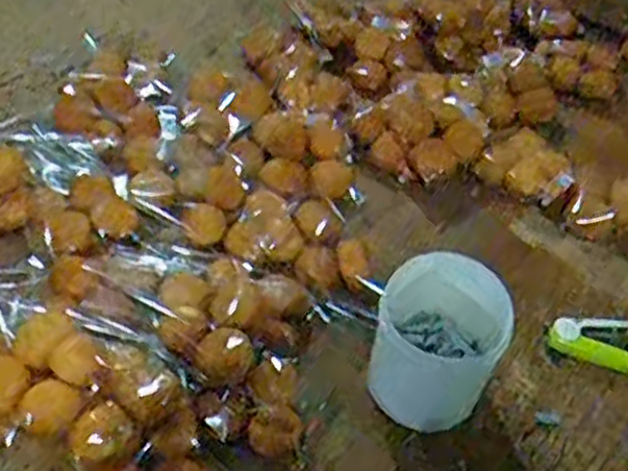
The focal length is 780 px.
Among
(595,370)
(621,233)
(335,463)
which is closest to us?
(335,463)

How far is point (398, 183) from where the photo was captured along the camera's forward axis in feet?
2.918

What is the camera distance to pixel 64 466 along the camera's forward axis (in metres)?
0.627

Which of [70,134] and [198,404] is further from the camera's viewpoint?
[70,134]

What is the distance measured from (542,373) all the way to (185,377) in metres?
0.341

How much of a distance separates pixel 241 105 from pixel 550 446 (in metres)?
0.494

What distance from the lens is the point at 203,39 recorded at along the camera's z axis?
1109mm

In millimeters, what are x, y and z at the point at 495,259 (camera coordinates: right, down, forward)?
(203, 27, 871)

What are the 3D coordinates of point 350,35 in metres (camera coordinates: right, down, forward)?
(0.048, -0.261, 1.022)

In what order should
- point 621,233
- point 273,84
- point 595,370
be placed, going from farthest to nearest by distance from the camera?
point 273,84 → point 621,233 → point 595,370

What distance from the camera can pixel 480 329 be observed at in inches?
27.68

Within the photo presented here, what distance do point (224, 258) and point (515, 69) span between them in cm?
49.6

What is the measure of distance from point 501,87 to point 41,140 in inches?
22.92

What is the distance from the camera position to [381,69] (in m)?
1.023

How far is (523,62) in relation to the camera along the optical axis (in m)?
1.019

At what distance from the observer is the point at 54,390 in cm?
62.8

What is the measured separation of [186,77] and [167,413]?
0.474m

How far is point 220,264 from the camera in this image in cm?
77.8

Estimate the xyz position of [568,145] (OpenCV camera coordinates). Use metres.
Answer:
(0.351, -0.125, 1.071)

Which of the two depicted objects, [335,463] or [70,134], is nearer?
[335,463]

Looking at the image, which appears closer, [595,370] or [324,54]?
[595,370]

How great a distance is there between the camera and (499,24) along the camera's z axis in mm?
1049

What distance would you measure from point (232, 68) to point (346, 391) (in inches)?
18.67
